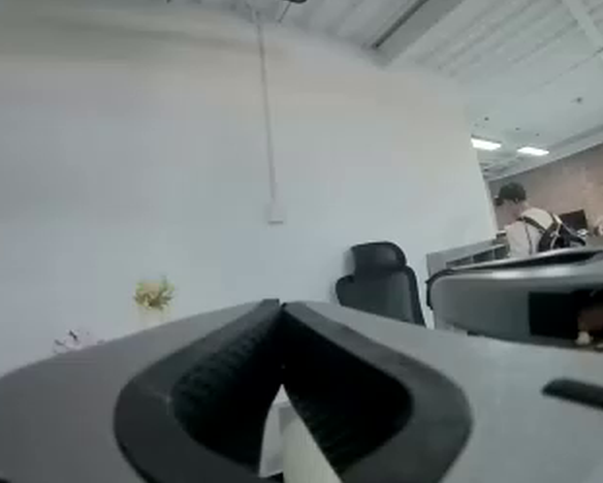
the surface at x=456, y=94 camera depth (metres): 2.34
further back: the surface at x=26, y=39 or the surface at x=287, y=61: surface at x=287, y=61
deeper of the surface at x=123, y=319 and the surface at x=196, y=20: surface at x=196, y=20
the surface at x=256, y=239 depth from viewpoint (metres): 1.35
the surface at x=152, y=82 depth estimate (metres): 1.15
